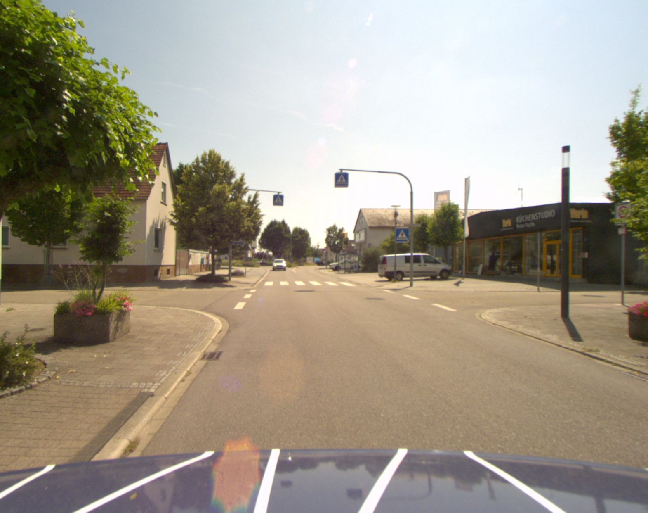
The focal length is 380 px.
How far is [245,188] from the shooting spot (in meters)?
23.4

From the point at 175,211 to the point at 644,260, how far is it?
2170cm

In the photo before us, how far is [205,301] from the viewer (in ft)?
45.5

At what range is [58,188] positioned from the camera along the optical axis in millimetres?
4778

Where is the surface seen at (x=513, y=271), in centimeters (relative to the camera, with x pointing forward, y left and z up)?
(2928, -1338, -112)

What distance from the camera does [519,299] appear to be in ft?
52.7

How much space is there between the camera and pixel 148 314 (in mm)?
10293

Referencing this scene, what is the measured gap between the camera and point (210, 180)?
23744 mm

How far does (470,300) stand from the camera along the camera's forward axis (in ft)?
53.7

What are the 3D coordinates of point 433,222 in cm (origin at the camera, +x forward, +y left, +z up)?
(2934, -783, 254)

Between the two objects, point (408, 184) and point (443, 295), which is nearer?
point (443, 295)

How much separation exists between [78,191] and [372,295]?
47.2 feet

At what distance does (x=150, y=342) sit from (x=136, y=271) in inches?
544

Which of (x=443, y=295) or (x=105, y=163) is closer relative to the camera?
(x=105, y=163)

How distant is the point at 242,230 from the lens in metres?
21.3

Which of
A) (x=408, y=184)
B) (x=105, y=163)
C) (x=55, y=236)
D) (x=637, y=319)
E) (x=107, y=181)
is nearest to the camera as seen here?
(x=105, y=163)

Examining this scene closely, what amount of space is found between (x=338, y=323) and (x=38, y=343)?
6.73 metres

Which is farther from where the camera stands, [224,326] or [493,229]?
[493,229]

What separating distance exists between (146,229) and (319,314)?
12.7 meters

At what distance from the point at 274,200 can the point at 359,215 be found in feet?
161

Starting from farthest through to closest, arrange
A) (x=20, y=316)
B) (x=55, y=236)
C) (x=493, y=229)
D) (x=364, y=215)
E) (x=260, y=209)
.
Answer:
(x=364, y=215), (x=493, y=229), (x=260, y=209), (x=55, y=236), (x=20, y=316)

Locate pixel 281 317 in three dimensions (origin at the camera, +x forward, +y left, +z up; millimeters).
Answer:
(10339, 1278, -1688)

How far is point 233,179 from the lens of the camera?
23.1m
